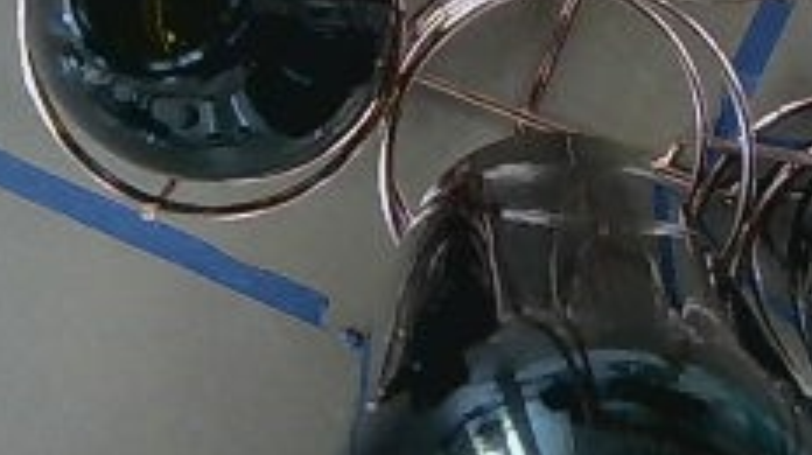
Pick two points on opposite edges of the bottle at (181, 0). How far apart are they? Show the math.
Physical size ≈ 7.3 cm
Opposite edges: (22, 0), (397, 0)
Size in pixels = 397 − 22 = 375 px
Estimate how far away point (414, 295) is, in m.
0.289
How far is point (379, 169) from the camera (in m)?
0.477
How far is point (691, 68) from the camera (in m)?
0.478
